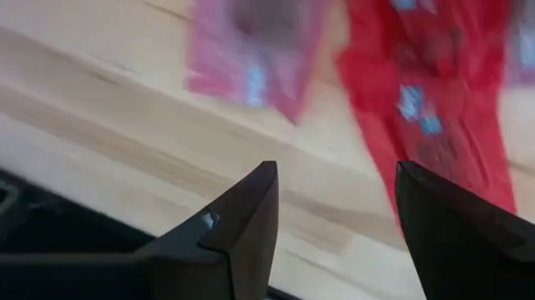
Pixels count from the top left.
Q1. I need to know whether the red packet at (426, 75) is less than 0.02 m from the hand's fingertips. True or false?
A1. False

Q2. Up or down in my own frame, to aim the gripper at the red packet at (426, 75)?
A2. Up

